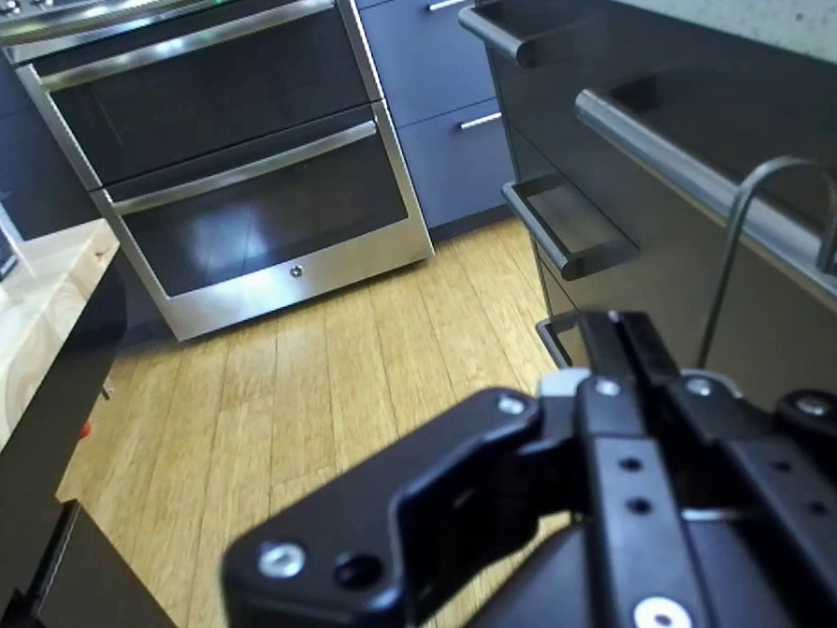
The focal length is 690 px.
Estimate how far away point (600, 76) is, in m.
0.346
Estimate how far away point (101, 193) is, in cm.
159.5
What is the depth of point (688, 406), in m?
0.124
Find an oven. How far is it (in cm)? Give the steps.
Pixel: (214, 107)
Endpoints: (89, 191), (379, 90)
Span in the image = sqrt((379 - 89)^2 + (191 - 90)^2) = 307 px
Actual span: about 71.0 cm
Depth = focal length * actual span / span in the image = 690 * 71.0 / 307 = 159.6 cm
